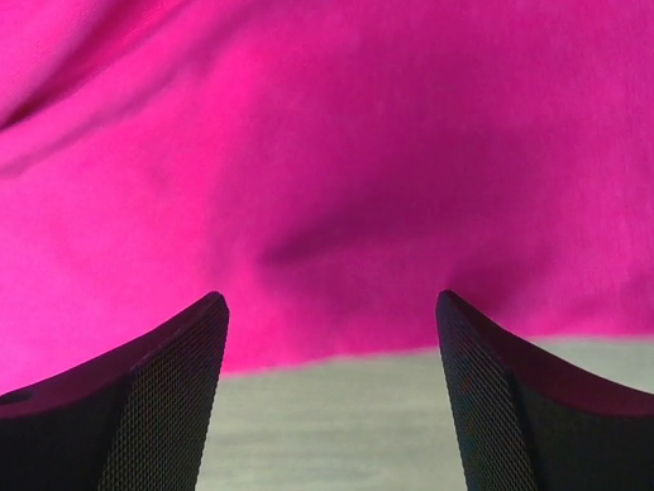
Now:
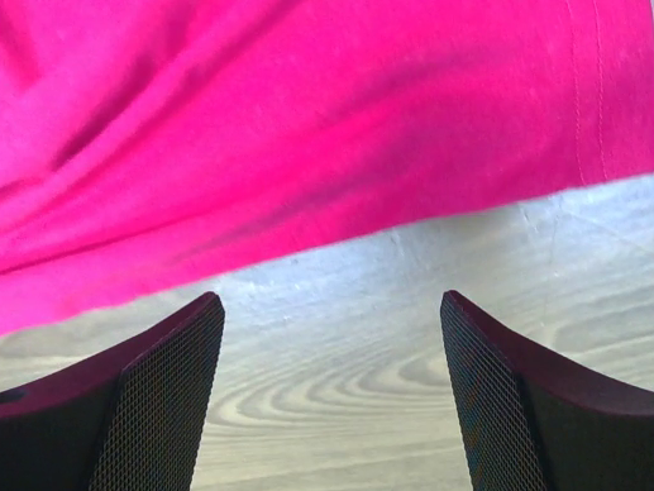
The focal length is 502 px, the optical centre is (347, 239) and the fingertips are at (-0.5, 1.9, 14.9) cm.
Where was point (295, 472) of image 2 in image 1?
[270, 431]
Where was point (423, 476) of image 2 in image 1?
[419, 444]
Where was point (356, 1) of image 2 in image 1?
out of view
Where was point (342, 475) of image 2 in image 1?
[324, 438]
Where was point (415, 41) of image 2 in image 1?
out of view
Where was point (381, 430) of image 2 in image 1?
[375, 396]
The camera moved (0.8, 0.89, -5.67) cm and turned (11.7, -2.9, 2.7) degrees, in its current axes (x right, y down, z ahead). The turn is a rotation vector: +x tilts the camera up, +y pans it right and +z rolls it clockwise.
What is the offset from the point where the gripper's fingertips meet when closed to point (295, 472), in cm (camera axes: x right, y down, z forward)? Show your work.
Same point in image 1: (270, 431)
Lens distortion: small
With the camera's turn undone = (270, 431) rotated by (-11.7, 2.9, -2.7) degrees = (302, 562)
Shift in y = 562 - 472 = 90 px
Pixels from centre = 562 - 239 = 323 px
Depth = (focal length * move down - pixels from centre * move ahead) / shift = (502 * 0.89 - 323 * (-5.67)) / 90 = (446.78 - (-1831.41)) / 90 = 2278.19 / 90 = 25.3 cm
Right of the camera ~ -2.7 cm
Down from the camera ~ 11.9 cm
Offset = (right, down, depth) - fingertips = (-2.7, 11.9, 25.3) - (-0.5, 1.9, 14.9) = (-2.2, 10.0, 10.4) cm
Would the fingertips close on that exact spot? no
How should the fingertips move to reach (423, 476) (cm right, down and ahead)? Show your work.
Same point in image 1: (419, 444)
Lens distortion: small
With the camera's turn undone = (419, 444) rotated by (-11.7, 2.9, -2.7) degrees = (469, 574)
Shift in y = 574 - 476 = 98 px
Pixels from centre = 574 - 239 = 335 px
Depth = (focal length * move down - pixels from centre * move ahead) / shift = (502 * 0.89 - 335 * (-5.67)) / 98 = (446.78 - (-1899.45)) / 98 = 2346.23 / 98 = 23.9 cm
Right of the camera = (x - centre x) * depth / focal length = (423 - 347) * 23.9 / 502 = 3.6 cm
Down from the camera = (y - centre y) * depth / focal length = (476 - 239) * 23.9 / 502 = 11.3 cm
Offset = (right, down, depth) - fingertips = (3.6, 11.3, 23.9) - (-0.5, 1.9, 14.9) = (4.1, 9.4, 9.0) cm
Would the fingertips close on that exact spot? no
